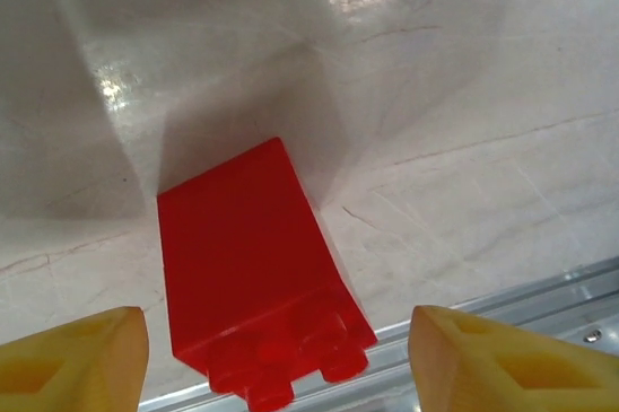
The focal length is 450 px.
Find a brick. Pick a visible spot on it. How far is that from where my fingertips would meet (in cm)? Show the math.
Where the fingertips would meet: pixel (277, 329), depth ≈ 9.3 cm
Brick: pixel (252, 263), depth ≈ 8.0 cm
Ahead = object depth - fingertip depth = 8.0 - 9.3 = -1.3 cm
Right of the fingertips ≈ -0.5 cm
Down from the fingertips ≈ -1.7 cm
Straight-line distance = √(ahead² + right² + down²) = √((-1.3)² + (-0.5)² + (-1.7)²) = 2.2 cm
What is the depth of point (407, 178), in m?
0.121
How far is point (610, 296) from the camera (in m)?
0.225
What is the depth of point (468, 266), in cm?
16.5
